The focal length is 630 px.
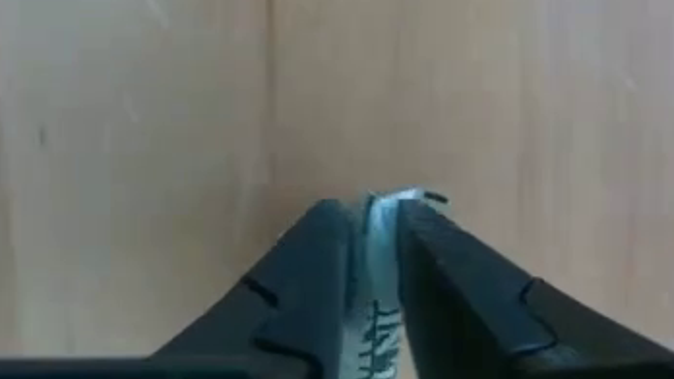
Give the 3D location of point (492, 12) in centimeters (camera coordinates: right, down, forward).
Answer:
(2.7, -3.1, 10.8)

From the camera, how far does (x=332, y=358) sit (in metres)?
0.069

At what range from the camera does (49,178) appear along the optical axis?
3.94 inches

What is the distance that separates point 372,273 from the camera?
0.106 m

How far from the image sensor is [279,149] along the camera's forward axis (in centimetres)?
10.6

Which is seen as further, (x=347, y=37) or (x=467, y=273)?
(x=347, y=37)

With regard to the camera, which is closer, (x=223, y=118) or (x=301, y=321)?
(x=301, y=321)

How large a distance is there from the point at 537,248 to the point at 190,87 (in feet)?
0.225

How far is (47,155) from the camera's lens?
0.099m

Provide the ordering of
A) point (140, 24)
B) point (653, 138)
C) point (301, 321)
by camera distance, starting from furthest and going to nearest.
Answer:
point (653, 138)
point (140, 24)
point (301, 321)

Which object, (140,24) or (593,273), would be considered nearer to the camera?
(140,24)

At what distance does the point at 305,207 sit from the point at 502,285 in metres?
0.041

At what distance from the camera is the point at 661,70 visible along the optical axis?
117mm

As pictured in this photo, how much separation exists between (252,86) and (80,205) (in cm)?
3.4

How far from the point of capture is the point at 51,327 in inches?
4.11

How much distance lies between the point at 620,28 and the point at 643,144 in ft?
0.073

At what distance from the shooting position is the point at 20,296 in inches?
4.04

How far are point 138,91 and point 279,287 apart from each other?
0.147ft

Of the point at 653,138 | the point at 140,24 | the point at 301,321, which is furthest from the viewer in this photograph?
the point at 653,138

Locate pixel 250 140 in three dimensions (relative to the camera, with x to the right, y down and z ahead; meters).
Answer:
(-0.014, -0.008, 0.105)

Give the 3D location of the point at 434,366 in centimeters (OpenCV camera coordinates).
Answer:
(1.3, 2.4, 9.0)

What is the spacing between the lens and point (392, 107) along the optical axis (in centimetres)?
10.8
